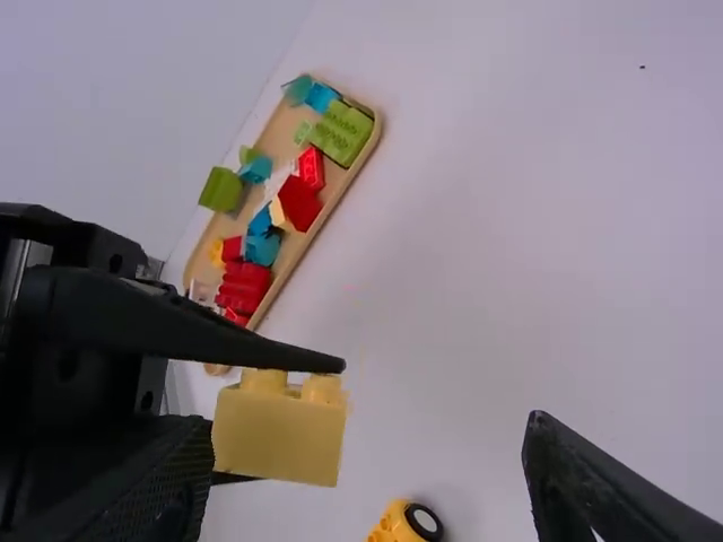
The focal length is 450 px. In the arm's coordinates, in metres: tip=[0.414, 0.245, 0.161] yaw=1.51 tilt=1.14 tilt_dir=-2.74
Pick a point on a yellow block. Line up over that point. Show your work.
Yellow block: at (277, 434)
Spot straight below the gripper: (646, 480)
Gap right in the image ≈ -0.028 m
Gap up in the image ≈ 0.003 m
Image right, in the arm's axes = (cos(yaw), sin(yaw)) = (cos(1.51), sin(1.51)) = (0.061, 0.998)
Image up, in the arm's axes = (-sin(yaw), cos(yaw)) = (-0.998, 0.061)
Move = gap right · image right + gap up · image up = -0.028 · (0.061, 0.998) + 0.003 · (-0.998, 0.061) = (-0.005, -0.028) m
New position = tip + move = (0.414, 0.245) + (-0.005, -0.028) = (0.409, 0.217) m
Distance to move = √((-0.005)² + (-0.028)²) = 0.028 m
Already lined up (within 0.02 m)? 0.028 ≥ 0.02, so no
